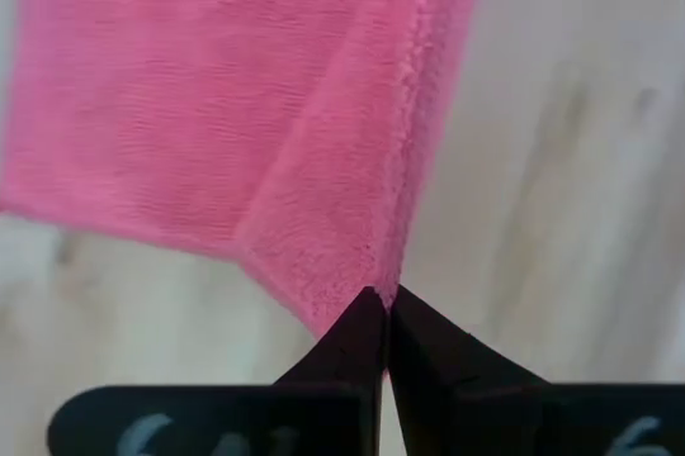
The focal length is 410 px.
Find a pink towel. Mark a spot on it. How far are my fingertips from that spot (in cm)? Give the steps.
Where the fingertips would meet: pixel (380, 304), depth ≈ 11.0 cm
Pink towel: pixel (225, 120), depth ≈ 16.0 cm
Ahead = object depth − fingertip depth = 16.0 − 11.0 = 5.0 cm
Right of the fingertips ≈ -5.6 cm
Down from the fingertips ≈ -6.3 cm
Straight-line distance = √(ahead² + right² + down²) = √(5.0² + (-5.6)² + (-6.3)²) = 9.8 cm
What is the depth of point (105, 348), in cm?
17.1
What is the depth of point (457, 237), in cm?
16.8
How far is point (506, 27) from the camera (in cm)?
15.8
